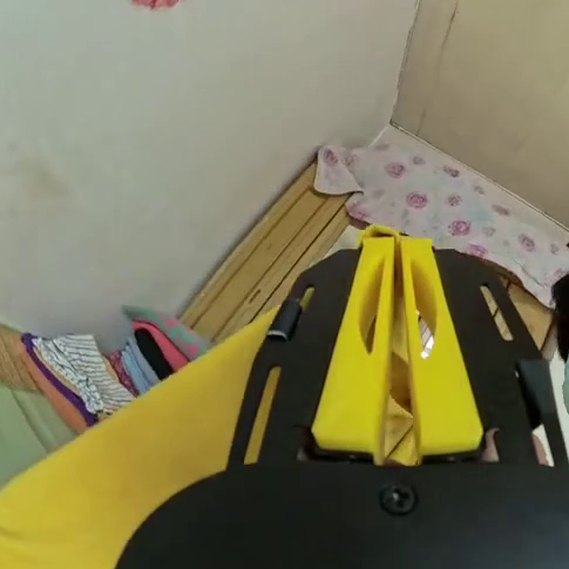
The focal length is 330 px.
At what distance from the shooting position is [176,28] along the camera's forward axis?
1.141 meters

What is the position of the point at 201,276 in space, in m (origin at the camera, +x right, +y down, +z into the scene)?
(-0.673, -0.055, 2.703)

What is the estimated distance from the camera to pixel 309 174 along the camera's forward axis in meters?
2.938

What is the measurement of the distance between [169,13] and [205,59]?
338 mm

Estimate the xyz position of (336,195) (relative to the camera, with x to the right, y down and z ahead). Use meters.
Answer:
(0.434, -0.780, 2.841)

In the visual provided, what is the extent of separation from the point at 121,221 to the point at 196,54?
91.7cm

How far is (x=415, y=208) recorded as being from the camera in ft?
8.907

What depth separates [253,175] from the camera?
2.399 m

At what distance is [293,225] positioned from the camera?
285.7 cm

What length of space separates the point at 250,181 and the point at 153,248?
2.777 ft

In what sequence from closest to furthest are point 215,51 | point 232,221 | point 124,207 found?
point 215,51, point 124,207, point 232,221

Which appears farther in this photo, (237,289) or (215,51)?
(237,289)

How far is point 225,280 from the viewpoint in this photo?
9.326ft

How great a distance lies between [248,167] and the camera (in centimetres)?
227.4

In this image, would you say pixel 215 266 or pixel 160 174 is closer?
pixel 160 174

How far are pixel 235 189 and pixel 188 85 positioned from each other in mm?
967

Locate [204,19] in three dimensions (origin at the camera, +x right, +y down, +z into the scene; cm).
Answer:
(-45.0, -111.4, 118.7)

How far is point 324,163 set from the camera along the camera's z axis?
2855 millimetres

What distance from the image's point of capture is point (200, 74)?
1.429m

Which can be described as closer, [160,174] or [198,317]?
[160,174]

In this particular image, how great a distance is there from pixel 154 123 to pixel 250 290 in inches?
62.06

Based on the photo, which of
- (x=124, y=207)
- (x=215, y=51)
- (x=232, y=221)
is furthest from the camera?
(x=232, y=221)

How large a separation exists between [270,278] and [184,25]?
76.73 inches
